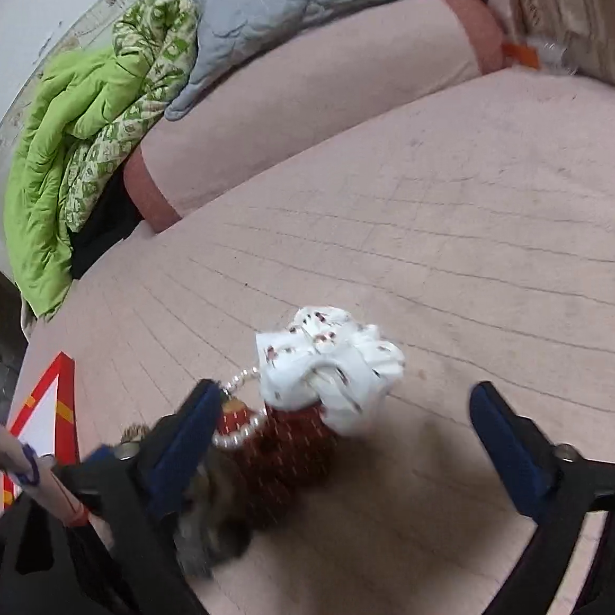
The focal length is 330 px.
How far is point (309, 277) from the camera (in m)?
0.277
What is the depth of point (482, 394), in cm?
9.9
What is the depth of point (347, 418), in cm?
14.7
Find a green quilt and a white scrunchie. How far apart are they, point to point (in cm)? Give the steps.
Green quilt: at (96, 101), depth: about 42.3 cm
White scrunchie: at (328, 357), depth: about 14.8 cm
Difference across the image: about 64.3 cm
Depth difference = 42.3 - 14.8 = 27.5 cm
Distance = sqrt(difference across the image^2 + depth difference^2) = sqrt(64.3^2 + 27.5^2) = 69.9 cm
